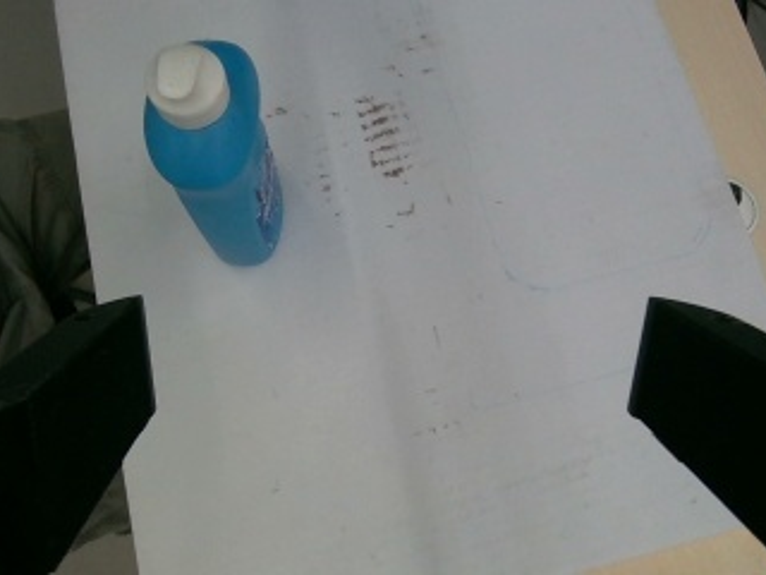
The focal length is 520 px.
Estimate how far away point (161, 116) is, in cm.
22.3
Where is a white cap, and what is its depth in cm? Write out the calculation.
Pixel: (187, 89)
Opposite edges: (187, 44), (187, 128)
Apparent span = 128 - 44 = 84 px
Real span ≈ 3.2 cm
Distance from the camera = focal length · real span / apparent span = 520 · 3.2 / 84 = 19.8 cm
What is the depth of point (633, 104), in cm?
43.1
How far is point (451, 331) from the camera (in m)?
0.389
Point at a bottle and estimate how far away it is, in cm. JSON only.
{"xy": [207, 140], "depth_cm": 22.8}
